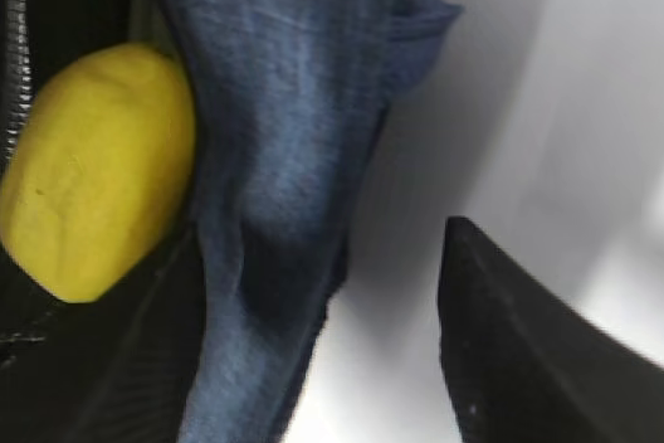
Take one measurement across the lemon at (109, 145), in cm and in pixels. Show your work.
True span ≈ 7.4 cm
Opposite edges: (48, 291), (152, 46)
Span in pixels = sqrt((152 - 48)^2 + (291 - 46)^2) = 266 px
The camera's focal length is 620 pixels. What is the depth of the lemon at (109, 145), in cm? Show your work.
Depth = focal length * true span / span in pixels = 620 * 7.4 / 266 = 17.2 cm
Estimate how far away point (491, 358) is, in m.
0.09
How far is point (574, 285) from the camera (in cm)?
14.6
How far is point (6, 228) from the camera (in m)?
0.17
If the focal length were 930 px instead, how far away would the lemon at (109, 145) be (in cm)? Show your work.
Depth = focal length * true span / span in pixels = 930 * 7.4 / 266 = 25.9 cm
